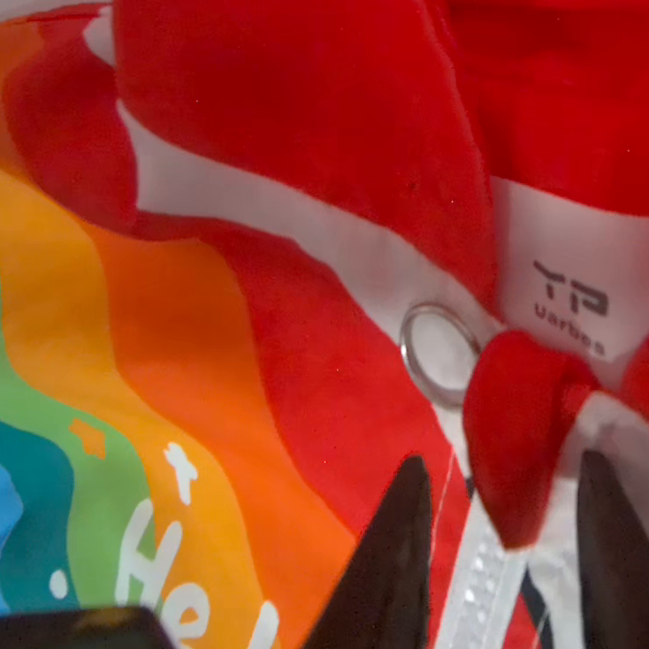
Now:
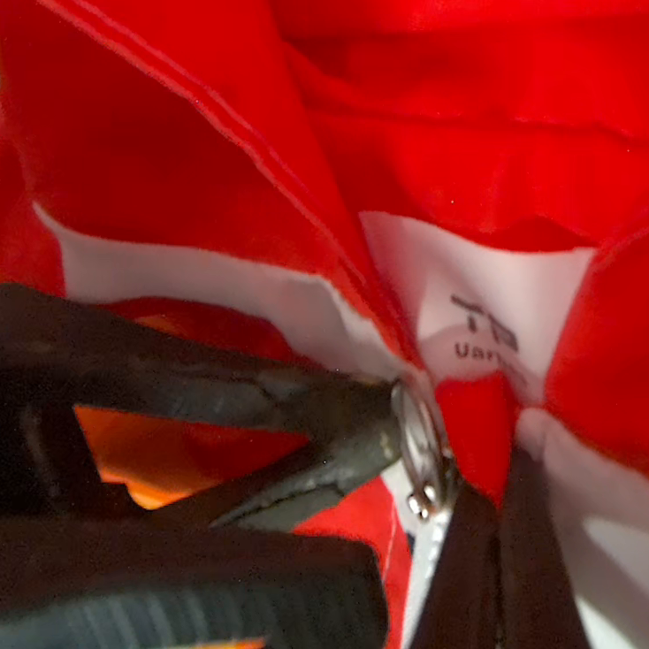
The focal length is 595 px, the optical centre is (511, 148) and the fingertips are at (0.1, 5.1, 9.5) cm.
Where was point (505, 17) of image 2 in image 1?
[640, 1]
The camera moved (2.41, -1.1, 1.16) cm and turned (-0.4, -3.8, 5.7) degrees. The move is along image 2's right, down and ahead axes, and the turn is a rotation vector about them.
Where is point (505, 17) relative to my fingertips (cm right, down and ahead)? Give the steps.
Match in image 1: (640, 1)
Lens distortion: small
Corrected for the turn = (640, 1) rotated by (0.4, 3.8, -5.7) degrees = (666, -20)
Parallax in x = 666 - 505 = 161 px
Pixels from centre = 666 - 511 = 155 px
Depth = (focal length * move right - pixels from centre * move ahead) / parallax = (595 * 2.41 - 155 * 1.16) / 161 = (1433.95 - 179.8) / 161 = 1254.15 / 161 = 7.8 cm
Right of the camera = (x - centre x) * depth / focal length = (505 - 511) * 7.8 / 595 = -0.1 cm
Down from the camera = (y - centre y) * depth / focal length = (17 - 148) * 7.8 / 595 = -1.7 cm
Offset = (right, down, depth) - fingertips = (-0.1, -1.7, 7.8) - (0.1, 5.1, 9.5) = (-0.2, -6.8, -1.7) cm
Between the fingers? no
